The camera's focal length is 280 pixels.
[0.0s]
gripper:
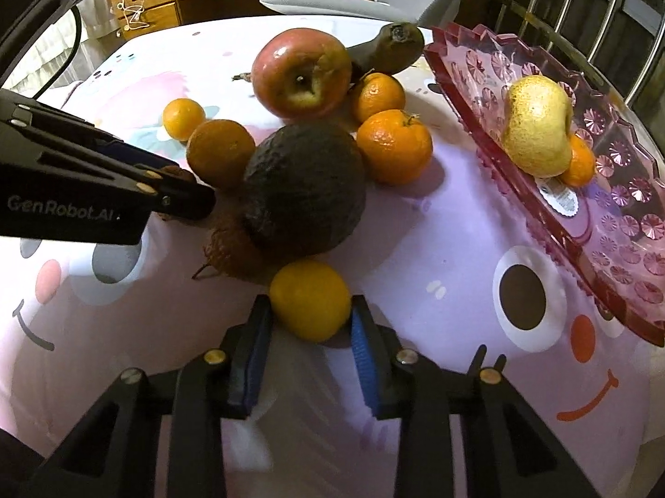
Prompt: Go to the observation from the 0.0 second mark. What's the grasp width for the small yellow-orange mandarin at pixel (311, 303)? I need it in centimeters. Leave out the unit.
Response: 3.0

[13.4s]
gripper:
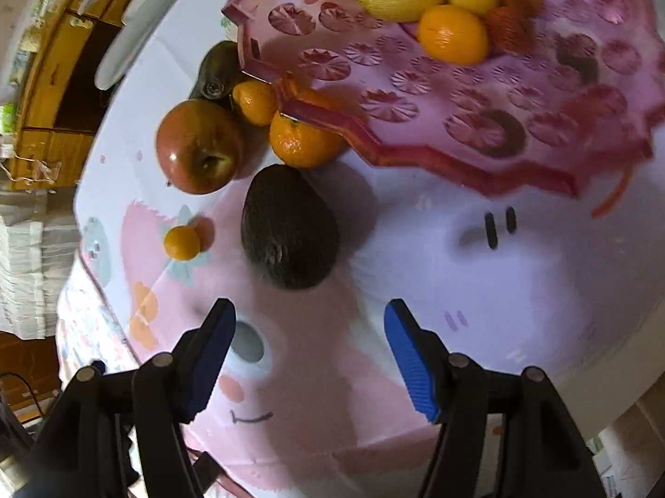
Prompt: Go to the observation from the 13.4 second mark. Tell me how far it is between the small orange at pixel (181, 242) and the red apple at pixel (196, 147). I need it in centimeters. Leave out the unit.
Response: 9.1

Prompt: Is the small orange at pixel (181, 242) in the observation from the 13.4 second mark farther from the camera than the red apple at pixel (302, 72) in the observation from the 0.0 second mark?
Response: yep

